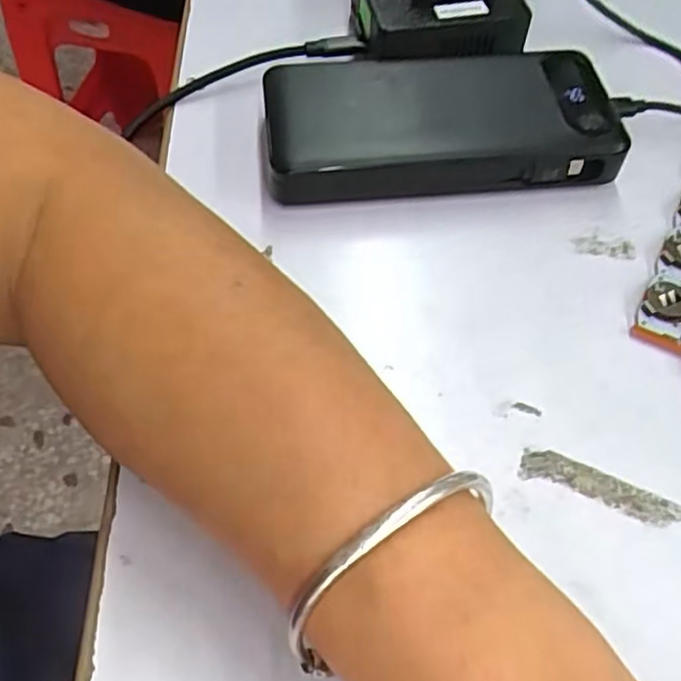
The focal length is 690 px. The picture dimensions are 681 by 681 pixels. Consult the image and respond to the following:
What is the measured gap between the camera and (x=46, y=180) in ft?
0.640

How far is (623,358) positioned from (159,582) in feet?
0.618

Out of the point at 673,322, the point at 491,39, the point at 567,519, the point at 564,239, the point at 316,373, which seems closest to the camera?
the point at 316,373

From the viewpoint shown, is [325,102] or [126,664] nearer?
[126,664]

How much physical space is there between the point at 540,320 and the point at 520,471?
0.227 feet

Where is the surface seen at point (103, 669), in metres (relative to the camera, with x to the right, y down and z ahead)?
(-0.069, 0.097, 0.201)

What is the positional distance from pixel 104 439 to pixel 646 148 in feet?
0.919

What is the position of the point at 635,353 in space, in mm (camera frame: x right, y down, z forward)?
(116, 5, 270)

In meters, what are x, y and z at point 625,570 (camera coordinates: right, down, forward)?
(0.092, 0.074, 0.221)

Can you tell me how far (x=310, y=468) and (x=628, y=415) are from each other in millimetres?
140

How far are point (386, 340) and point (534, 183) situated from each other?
0.108m

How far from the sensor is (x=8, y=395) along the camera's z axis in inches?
43.95

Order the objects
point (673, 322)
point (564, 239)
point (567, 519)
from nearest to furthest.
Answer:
point (567, 519) < point (673, 322) < point (564, 239)

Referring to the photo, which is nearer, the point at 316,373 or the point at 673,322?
the point at 316,373

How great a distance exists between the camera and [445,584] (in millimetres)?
162

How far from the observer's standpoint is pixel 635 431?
250mm

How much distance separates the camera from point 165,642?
8.06 inches

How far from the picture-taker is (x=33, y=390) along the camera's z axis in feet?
3.707

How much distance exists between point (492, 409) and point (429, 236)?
3.60 inches

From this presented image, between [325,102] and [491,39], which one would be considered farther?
[491,39]

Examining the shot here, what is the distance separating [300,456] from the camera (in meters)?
0.176

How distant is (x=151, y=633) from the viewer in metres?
0.206

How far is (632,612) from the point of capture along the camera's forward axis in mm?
215
